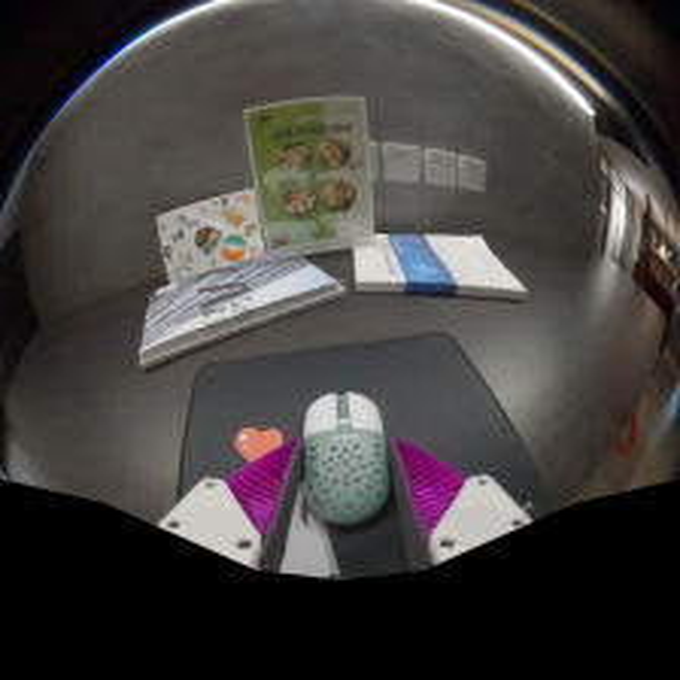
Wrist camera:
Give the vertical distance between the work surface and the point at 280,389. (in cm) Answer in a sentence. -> Measured up from the work surface, the point at 280,389 is at 0.0 centimetres.
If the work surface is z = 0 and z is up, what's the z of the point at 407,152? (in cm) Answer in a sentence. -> The point at 407,152 is 22.0 centimetres above the work surface.
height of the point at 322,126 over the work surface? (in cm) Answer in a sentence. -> Measured up from the work surface, the point at 322,126 is at 26.5 centimetres.
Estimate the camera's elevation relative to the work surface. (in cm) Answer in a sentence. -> The camera is 19.4 centimetres above the work surface.
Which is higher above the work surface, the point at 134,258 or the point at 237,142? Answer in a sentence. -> Of the point at 134,258 and the point at 237,142, the point at 237,142 is higher.
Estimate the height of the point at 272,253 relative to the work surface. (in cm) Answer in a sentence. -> The point at 272,253 is 2.4 centimetres above the work surface.
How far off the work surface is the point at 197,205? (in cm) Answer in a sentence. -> Measured up from the work surface, the point at 197,205 is at 14.3 centimetres.
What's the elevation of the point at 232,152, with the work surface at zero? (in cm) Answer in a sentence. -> Measured up from the work surface, the point at 232,152 is at 23.9 centimetres.
